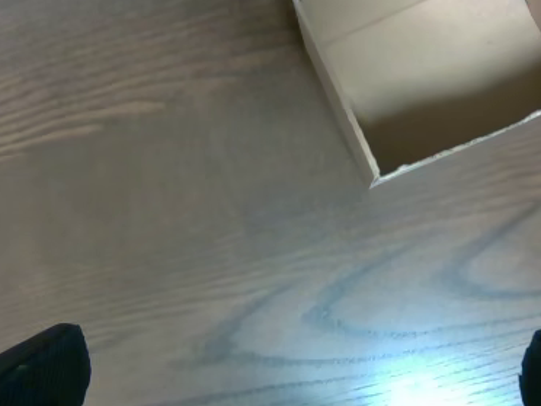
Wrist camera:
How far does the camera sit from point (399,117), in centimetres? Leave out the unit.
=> 39.2
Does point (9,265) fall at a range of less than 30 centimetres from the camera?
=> no
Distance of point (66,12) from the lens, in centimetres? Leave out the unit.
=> 44.6
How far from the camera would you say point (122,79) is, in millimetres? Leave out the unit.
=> 434
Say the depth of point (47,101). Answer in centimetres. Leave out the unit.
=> 44.5
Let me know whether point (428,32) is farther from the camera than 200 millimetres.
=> yes
